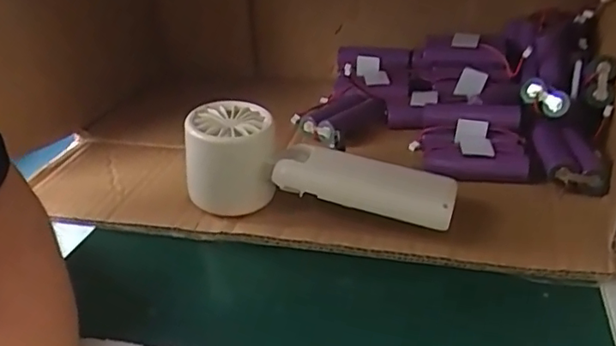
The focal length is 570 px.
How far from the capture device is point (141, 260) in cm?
37.0

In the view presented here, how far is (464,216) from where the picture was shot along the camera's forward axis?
0.347m

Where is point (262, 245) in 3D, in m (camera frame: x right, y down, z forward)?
(-0.027, 0.043, 0.342)

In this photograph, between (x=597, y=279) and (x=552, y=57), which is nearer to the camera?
(x=597, y=279)

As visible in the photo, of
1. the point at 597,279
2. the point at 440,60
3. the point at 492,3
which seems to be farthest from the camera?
the point at 492,3

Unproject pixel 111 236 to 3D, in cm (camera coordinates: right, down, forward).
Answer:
(-12.6, 4.1, 36.7)

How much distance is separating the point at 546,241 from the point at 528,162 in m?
0.065

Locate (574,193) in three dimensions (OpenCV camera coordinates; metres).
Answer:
(0.167, 0.013, 0.359)

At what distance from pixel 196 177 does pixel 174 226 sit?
0.033m

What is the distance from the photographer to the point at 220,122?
34.7 cm

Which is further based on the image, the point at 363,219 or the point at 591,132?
the point at 591,132

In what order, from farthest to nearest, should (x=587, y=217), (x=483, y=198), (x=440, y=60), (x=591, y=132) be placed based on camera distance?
(x=440, y=60) → (x=591, y=132) → (x=483, y=198) → (x=587, y=217)

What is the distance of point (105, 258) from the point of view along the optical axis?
1.226 feet

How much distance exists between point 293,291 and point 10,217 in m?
0.163

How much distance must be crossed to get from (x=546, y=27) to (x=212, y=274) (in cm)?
31.0

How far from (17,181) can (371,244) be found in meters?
0.196

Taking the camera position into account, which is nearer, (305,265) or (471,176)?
(305,265)

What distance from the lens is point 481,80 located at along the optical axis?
0.484m

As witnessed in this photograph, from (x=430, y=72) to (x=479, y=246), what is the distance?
222 mm

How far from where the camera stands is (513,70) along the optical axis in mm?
457

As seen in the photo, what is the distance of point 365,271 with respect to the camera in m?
0.333

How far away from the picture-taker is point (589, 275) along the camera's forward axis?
0.979 ft

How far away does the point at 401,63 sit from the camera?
20.16 inches
